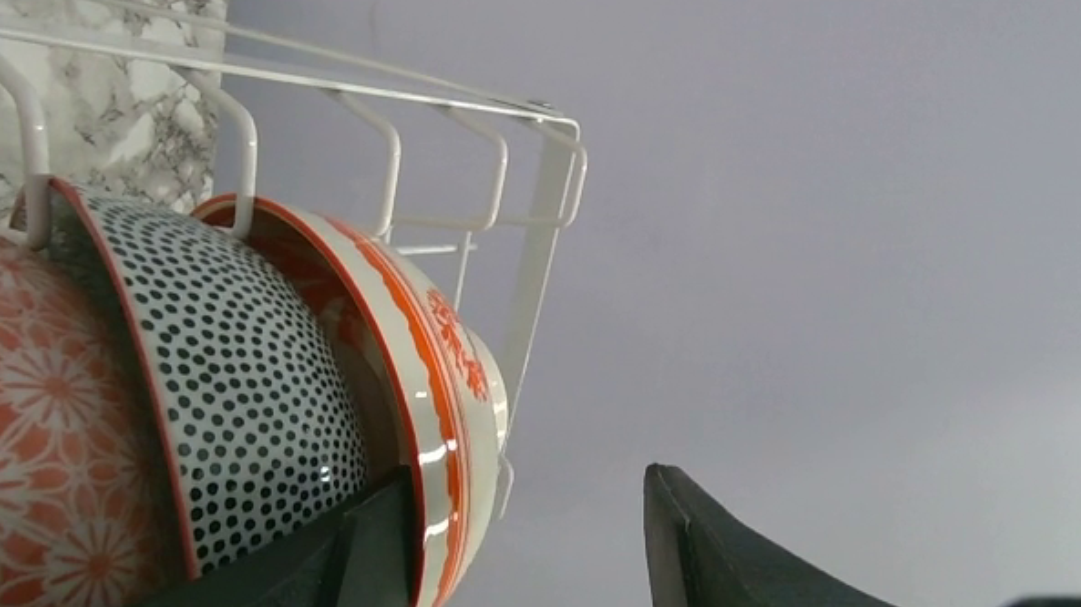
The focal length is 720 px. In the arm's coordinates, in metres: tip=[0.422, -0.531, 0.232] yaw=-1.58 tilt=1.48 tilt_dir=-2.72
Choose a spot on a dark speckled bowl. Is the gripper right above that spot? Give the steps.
Dark speckled bowl: at (250, 401)
Spot straight below the gripper: (484, 471)
Gap right in the picture: about 0.023 m (measured in the arm's xy plane; from this camera angle, the point appears left of the landing spot)
Gap up in the picture: about 0.030 m
Picture right, in the arm's axes = (cos(yaw), sin(yaw)) = (cos(-1.58), sin(-1.58)) = (-0.009, -1.000)
Picture up, in the arm's axes = (-sin(yaw), cos(yaw)) = (1.000, -0.009)
Move = gap right * picture right + gap up * picture up = 0.023 * (-0.009, -1.000) + 0.030 * (1.000, -0.009) = (0.030, -0.023) m
New position = tip + move = (0.422, -0.531) + (0.030, -0.023) = (0.452, -0.554) m
Length of the move = sqrt(0.030^2 + (-0.023)^2) = 0.038 m
Lined up (within 0.02 m)? 0.038 >= 0.02, so no
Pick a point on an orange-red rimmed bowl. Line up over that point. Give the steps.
Orange-red rimmed bowl: at (432, 383)
Spot straight below the gripper: (484, 471)
Gap right in the picture: about 0.019 m (measured in the arm's xy plane; from this camera angle, the point appears left of the landing spot)
Gap up in the picture: about 0.004 m
Picture right, in the arm's axes = (cos(yaw), sin(yaw)) = (cos(-1.58), sin(-1.58)) = (-0.009, -1.000)
Picture up, in the arm's axes = (-sin(yaw), cos(yaw)) = (1.000, -0.009)
Move = gap right * picture right + gap up * picture up = 0.019 * (-0.009, -1.000) + 0.004 * (1.000, -0.009) = (0.004, -0.019) m
New position = tip + move = (0.422, -0.531) + (0.004, -0.019) = (0.426, -0.550) m
Length of the move = sqrt(0.004^2 + (-0.019)^2) = 0.019 m
Already lined up (within 0.02 m)? 0.019 < 0.02, so yes
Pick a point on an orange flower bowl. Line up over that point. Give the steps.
Orange flower bowl: at (48, 473)
Spot straight below the gripper: (484, 471)
Gap right in the picture: about 0.021 m (measured in the arm's xy plane; from this camera angle, the point appears left of the landing spot)
Gap up in the picture: about 0.052 m
Picture right, in the arm's axes = (cos(yaw), sin(yaw)) = (cos(-1.58), sin(-1.58)) = (-0.009, -1.000)
Picture up, in the arm's axes = (-sin(yaw), cos(yaw)) = (1.000, -0.009)
Move = gap right * picture right + gap up * picture up = 0.021 * (-0.009, -1.000) + 0.052 * (1.000, -0.009) = (0.052, -0.021) m
New position = tip + move = (0.422, -0.531) + (0.052, -0.021) = (0.474, -0.552) m
Length of the move = sqrt(0.052^2 + (-0.021)^2) = 0.056 m
Already lined up (within 0.02 m)? 0.056 >= 0.02, so no
